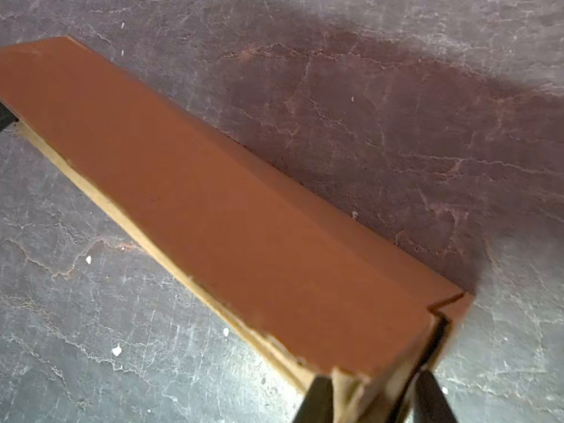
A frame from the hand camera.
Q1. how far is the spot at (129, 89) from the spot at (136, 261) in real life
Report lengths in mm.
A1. About 201 millimeters

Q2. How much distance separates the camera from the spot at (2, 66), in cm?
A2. About 17.9 centimeters

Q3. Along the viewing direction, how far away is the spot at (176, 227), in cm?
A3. About 12.6 centimeters

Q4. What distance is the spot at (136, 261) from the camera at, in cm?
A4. About 35.0 centimeters

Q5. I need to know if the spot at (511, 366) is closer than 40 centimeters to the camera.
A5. Yes

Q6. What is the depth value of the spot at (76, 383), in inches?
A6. About 14.3 inches

